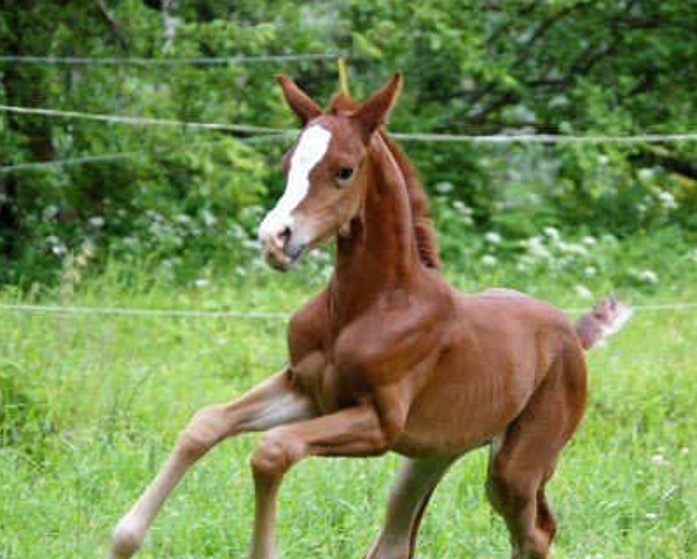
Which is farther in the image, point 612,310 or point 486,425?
point 612,310

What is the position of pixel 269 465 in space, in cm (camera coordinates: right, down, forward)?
(-23, 53, 871)

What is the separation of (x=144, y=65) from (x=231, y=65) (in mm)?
730

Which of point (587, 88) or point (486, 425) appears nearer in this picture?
point (486, 425)

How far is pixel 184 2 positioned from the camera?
881 inches

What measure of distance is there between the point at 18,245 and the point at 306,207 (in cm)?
1344

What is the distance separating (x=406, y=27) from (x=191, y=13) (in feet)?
5.61

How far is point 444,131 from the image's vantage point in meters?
26.5

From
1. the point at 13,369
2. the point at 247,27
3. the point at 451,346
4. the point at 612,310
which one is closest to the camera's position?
the point at 451,346

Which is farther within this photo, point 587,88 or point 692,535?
point 587,88

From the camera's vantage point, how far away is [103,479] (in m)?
13.7

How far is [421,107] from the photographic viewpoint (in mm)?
26518

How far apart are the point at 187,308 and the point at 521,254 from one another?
540cm

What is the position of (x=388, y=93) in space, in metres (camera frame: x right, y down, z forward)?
(0.12, -0.56, 9.18)

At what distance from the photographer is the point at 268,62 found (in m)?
22.2

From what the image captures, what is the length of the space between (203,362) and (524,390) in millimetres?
7966

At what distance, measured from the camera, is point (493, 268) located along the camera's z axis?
78.6ft

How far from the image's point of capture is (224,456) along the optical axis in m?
14.8

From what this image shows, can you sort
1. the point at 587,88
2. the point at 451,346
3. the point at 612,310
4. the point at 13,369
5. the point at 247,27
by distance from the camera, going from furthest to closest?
1. the point at 587,88
2. the point at 247,27
3. the point at 13,369
4. the point at 612,310
5. the point at 451,346

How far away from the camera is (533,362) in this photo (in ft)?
35.0

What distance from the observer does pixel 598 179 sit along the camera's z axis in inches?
1001

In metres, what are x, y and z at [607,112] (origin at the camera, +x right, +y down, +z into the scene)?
(2.19, -1.41, 25.68)

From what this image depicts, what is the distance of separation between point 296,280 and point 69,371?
659cm
